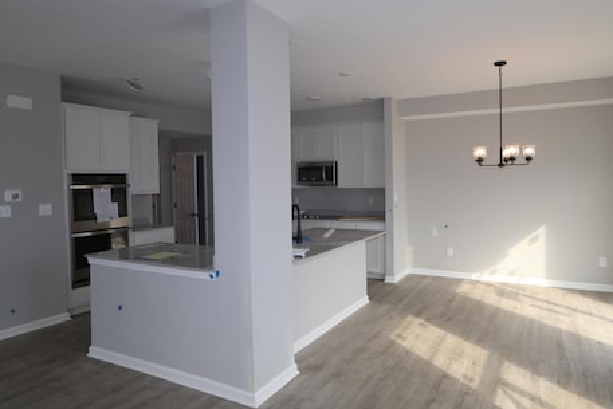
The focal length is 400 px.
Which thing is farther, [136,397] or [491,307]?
[491,307]

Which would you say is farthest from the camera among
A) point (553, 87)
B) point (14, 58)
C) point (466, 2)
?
point (553, 87)

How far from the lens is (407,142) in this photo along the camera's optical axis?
593cm

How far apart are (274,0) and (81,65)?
8.25ft

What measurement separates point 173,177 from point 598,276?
275 inches

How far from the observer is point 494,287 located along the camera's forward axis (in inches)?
202

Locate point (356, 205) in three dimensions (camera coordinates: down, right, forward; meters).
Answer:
(0.01, 0.85, 6.60)

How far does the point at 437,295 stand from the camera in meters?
4.93

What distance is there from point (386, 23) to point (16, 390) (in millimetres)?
3781

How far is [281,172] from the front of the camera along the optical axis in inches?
113

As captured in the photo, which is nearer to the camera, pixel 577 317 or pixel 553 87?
pixel 577 317

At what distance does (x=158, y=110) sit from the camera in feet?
20.1

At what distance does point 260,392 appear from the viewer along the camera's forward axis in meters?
2.77

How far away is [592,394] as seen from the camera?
2615 mm

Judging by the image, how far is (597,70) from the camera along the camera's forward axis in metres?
4.11

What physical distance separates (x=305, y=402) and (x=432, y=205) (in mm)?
3792

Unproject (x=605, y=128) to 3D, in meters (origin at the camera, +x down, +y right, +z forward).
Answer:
(-0.94, 3.69, 4.55)

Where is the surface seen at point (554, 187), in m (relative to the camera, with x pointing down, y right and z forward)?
(-0.23, 3.24, 4.91)

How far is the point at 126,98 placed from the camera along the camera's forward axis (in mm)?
5663

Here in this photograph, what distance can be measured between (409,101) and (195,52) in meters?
3.25

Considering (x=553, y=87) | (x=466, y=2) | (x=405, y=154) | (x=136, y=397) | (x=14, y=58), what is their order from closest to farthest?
(x=466, y=2) < (x=136, y=397) < (x=14, y=58) < (x=553, y=87) < (x=405, y=154)

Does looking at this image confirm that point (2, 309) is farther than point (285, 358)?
Yes

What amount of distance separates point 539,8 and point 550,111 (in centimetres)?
278
